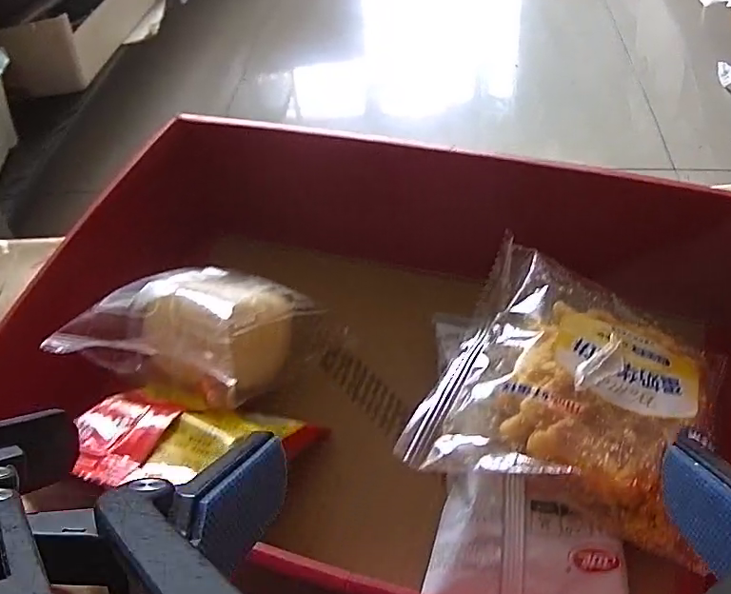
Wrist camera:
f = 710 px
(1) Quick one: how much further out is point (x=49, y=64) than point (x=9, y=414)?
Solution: 0.504 m
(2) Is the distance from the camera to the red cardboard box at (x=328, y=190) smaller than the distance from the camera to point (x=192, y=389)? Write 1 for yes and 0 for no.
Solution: 0
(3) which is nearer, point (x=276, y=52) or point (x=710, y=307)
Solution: point (x=710, y=307)
